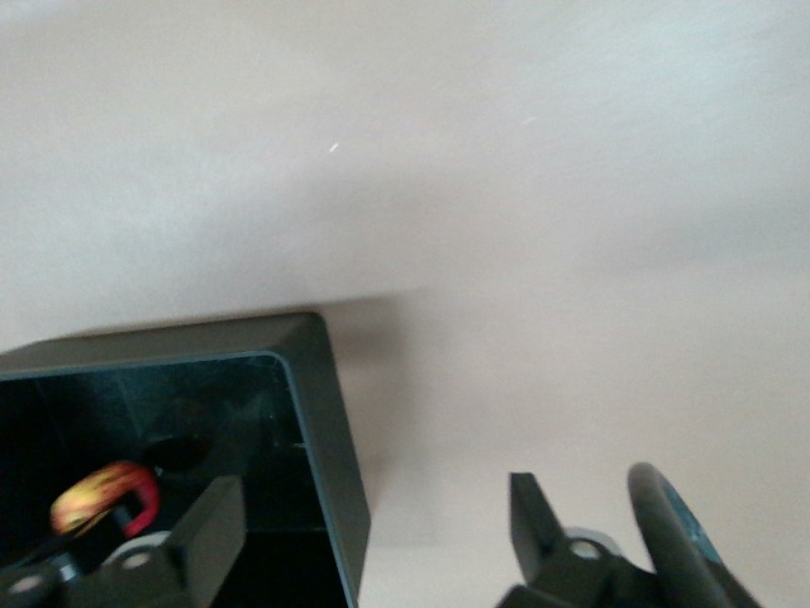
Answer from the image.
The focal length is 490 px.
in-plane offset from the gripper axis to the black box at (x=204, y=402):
left: 166 mm; down: 55 mm
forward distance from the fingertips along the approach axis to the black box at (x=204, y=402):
261 mm
